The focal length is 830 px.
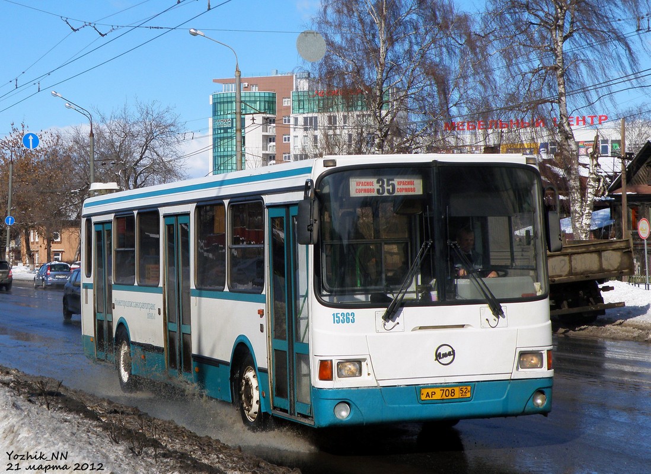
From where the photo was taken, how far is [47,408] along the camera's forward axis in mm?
7996

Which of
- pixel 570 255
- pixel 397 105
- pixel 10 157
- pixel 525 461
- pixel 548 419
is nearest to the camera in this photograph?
pixel 525 461

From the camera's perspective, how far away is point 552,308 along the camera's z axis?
727 inches

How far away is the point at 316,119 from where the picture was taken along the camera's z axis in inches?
1356

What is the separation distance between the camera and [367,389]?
664 centimetres

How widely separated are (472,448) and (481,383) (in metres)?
0.92

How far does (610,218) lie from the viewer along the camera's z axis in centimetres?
5791

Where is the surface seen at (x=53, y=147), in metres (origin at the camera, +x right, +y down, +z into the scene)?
(-24.01, -7.92, 72.94)

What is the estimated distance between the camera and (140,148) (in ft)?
180

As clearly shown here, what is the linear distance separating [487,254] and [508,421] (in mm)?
2551

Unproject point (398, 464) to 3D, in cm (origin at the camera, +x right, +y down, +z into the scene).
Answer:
(61, 189, 688)

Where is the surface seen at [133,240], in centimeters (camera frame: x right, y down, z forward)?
(-268, 5, 1156)

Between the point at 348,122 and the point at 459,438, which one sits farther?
the point at 348,122

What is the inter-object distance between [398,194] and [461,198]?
1.85 ft

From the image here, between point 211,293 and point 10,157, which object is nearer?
point 211,293

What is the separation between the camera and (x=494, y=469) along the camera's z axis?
661 cm

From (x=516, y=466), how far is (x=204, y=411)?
3993 millimetres

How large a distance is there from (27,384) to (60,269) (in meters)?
36.6

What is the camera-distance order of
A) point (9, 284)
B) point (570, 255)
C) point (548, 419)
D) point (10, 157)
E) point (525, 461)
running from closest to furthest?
point (525, 461) → point (548, 419) → point (570, 255) → point (9, 284) → point (10, 157)

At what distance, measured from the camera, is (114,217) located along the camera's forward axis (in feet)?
40.3

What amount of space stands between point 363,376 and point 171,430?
205cm

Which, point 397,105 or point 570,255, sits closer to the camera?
point 570,255

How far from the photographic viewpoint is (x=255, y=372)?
8086 mm
